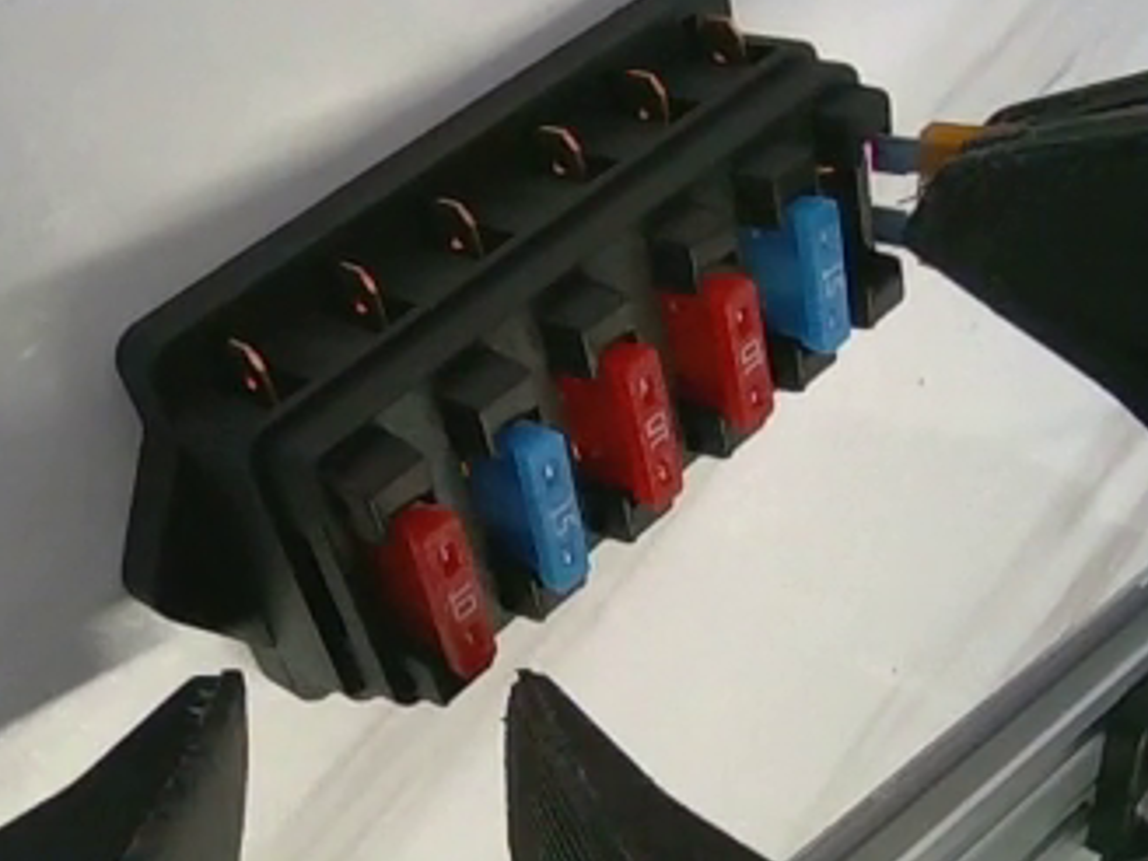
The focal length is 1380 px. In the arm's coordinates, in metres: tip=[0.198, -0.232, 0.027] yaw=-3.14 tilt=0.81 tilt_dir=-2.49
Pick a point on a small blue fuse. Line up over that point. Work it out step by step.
Small blue fuse: at (526, 484)
Where the gripper would land: (318, 688)
Gap right in the picture ≈ 0.014 m
Gap up in the picture ≈ 0.026 m
Picture right, in the arm's axes = (cos(yaw), sin(yaw)) = (cos(-3.14), sin(-3.14)) = (-1.000, -0.002)
Picture up, in the arm's axes = (-sin(yaw), cos(yaw)) = (0.002, -1.000)
Move = gap right * picture right + gap up * picture up = 0.014 * (-1.000, -0.002) + 0.026 * (0.002, -1.000) = (-0.014, -0.026) m
New position = tip + move = (0.198, -0.232) + (-0.014, -0.026) = (0.184, -0.258) m
Length of the move = sqrt((-0.014)^2 + (-0.026)^2) = 0.030 m
Already lined up (within 0.02 m)? 0.030 >= 0.02, so no
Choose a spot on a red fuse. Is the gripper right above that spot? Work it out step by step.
Red fuse: at (621, 411)
Where the gripper would land: (318, 688)
Gap right in the picture ≈ 0.028 m
Gap up in the picture ≈ 0.030 m
Picture right, in the arm's axes = (cos(yaw), sin(yaw)) = (cos(-3.14), sin(-3.14)) = (-1.000, -0.002)
Picture up, in the arm's axes = (-sin(yaw), cos(yaw)) = (0.002, -1.000)
Move = gap right * picture right + gap up * picture up = 0.028 * (-1.000, -0.002) + 0.030 * (0.002, -1.000) = (-0.028, -0.030) m
New position = tip + move = (0.198, -0.232) + (-0.028, -0.030) = (0.170, -0.262) m
Length of the move = sqrt((-0.028)^2 + (-0.030)^2) = 0.041 m
Lined up (within 0.02 m)? 0.041 >= 0.02, so no
